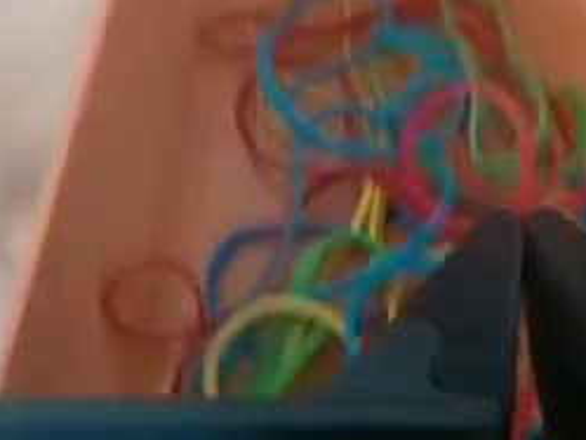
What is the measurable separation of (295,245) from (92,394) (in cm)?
5.2

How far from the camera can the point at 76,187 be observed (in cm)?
16.3

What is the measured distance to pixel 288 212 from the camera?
19.1 centimetres

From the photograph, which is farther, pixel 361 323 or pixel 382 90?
pixel 382 90

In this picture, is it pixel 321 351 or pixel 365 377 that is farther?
pixel 321 351

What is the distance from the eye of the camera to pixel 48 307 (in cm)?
15.3

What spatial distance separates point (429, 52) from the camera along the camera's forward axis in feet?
0.674

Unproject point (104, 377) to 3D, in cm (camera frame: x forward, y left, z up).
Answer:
(17.0, 3.7, -3.1)

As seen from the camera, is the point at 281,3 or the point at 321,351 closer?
the point at 321,351

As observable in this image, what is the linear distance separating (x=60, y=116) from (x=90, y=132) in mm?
59

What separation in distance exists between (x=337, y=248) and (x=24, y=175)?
9.0 cm

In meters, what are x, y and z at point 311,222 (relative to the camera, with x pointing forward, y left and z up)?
(0.187, -0.005, 0.000)

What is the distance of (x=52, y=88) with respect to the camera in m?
0.227

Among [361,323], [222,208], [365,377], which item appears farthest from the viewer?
[222,208]

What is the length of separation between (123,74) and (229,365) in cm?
6.9

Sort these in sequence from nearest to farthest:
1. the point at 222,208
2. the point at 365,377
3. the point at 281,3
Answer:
the point at 365,377, the point at 222,208, the point at 281,3

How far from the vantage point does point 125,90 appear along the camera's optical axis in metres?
0.183

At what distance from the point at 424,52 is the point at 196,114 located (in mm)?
63

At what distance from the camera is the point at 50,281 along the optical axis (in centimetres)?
15.4

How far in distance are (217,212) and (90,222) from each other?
3.7cm

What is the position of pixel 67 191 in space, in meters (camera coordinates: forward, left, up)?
(0.159, 0.042, 0.006)

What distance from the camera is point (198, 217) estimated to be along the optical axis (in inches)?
7.78

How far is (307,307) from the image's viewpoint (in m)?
0.165
